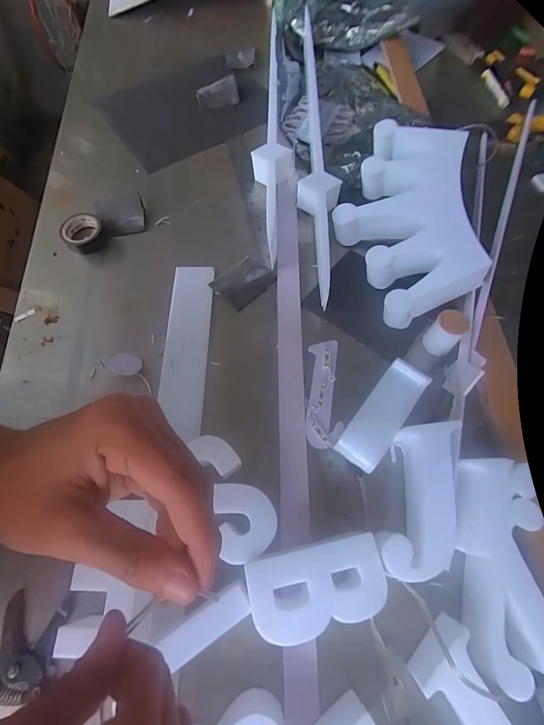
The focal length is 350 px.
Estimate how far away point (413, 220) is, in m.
0.420
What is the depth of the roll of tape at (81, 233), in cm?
48.0
